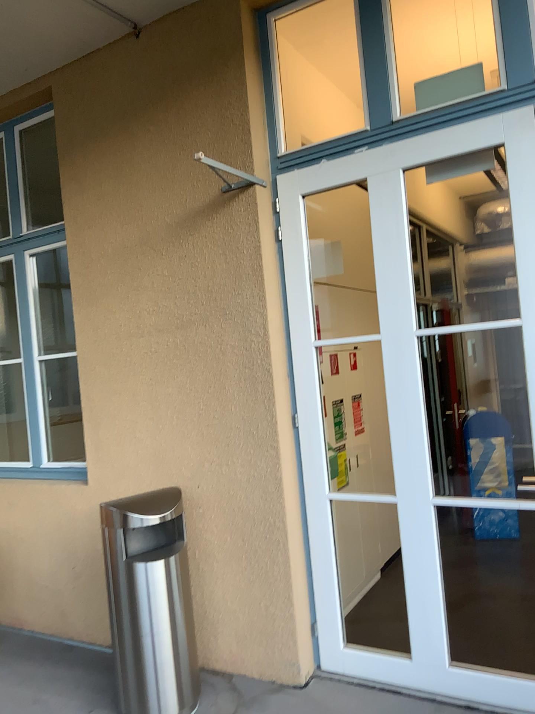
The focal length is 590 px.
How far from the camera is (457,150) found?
264 centimetres

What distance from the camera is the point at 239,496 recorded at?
10.2 feet

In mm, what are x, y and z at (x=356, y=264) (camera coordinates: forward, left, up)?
(4629, -706, 657)

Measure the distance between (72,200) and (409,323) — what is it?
2212 mm

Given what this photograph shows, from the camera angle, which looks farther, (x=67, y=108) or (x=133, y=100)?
(x=67, y=108)

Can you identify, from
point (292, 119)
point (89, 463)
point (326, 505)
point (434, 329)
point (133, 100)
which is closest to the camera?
point (434, 329)

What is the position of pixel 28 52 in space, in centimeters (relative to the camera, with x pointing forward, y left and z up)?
(343, 138, 171)

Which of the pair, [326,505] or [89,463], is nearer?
[326,505]

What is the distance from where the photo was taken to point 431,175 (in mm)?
2869

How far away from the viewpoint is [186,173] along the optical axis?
127 inches

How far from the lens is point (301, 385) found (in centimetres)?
303

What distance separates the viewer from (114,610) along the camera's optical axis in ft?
8.97

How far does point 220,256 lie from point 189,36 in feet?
3.96

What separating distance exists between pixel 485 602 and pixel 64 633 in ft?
8.88

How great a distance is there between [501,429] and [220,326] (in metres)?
3.01

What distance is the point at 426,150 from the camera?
271cm

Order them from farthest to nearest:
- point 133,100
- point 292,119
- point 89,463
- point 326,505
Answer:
point 292,119 → point 89,463 → point 133,100 → point 326,505

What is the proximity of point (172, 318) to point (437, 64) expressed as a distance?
2.37 meters

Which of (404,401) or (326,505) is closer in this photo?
(404,401)

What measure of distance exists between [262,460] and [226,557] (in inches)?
23.2

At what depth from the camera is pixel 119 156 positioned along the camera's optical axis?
3461mm

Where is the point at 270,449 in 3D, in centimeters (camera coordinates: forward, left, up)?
(300, -2, -51)

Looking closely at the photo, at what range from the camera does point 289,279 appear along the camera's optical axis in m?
3.07
